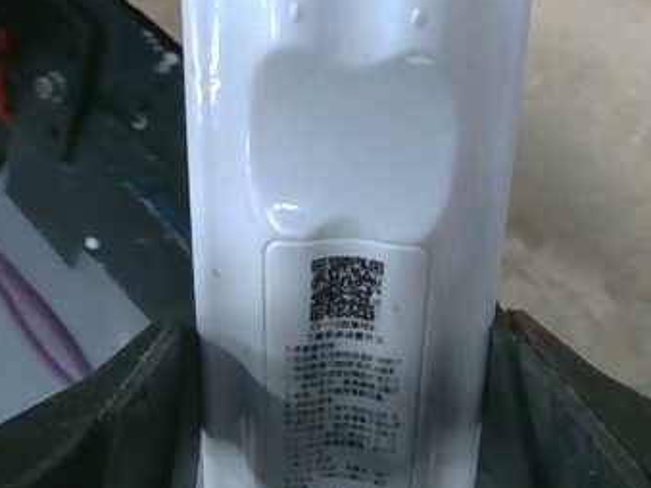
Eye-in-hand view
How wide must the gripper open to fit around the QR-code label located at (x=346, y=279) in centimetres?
I'd say 1.0 cm.
